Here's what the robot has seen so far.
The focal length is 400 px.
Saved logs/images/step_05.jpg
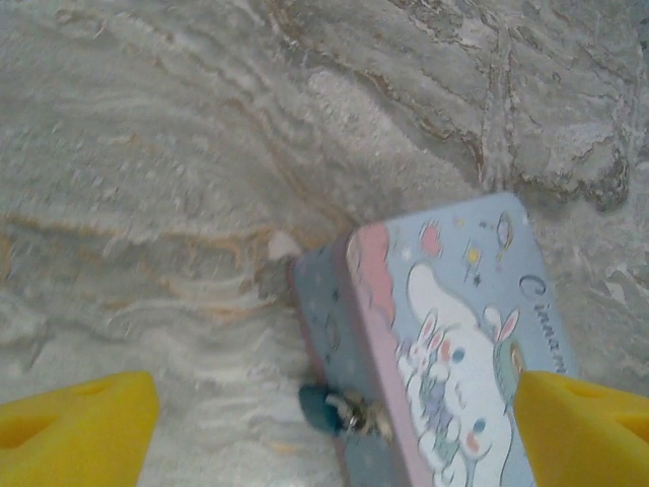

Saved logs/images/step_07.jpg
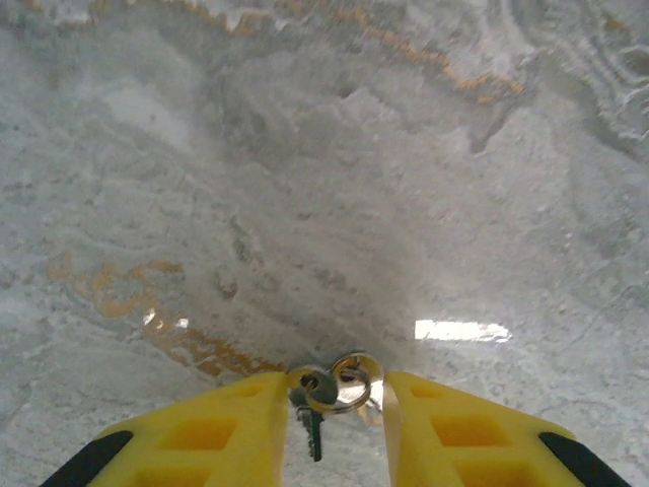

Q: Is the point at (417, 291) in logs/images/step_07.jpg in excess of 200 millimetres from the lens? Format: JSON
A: {"answer": false}
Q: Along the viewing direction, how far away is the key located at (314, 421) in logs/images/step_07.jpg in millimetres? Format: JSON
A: {"answer_mm": 102}
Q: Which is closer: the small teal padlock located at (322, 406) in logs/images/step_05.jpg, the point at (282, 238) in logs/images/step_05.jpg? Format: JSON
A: {"answer": "small teal padlock located at (322, 406) in logs/images/step_05.jpg"}
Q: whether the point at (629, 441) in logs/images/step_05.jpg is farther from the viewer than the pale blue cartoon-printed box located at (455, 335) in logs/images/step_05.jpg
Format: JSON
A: {"answer": false}
